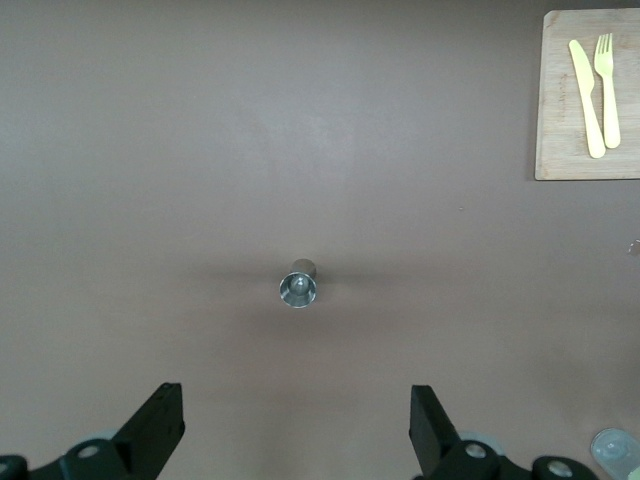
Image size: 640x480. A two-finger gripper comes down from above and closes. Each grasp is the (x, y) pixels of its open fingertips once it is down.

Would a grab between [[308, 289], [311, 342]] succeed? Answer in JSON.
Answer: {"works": false, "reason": "finger_hits_object"}

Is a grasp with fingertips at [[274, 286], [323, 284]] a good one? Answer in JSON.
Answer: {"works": true}

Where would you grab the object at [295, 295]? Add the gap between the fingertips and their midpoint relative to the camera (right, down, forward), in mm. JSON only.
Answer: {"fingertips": [[276, 279], [322, 289]], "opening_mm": 70, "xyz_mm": [-35, 60, 573]}

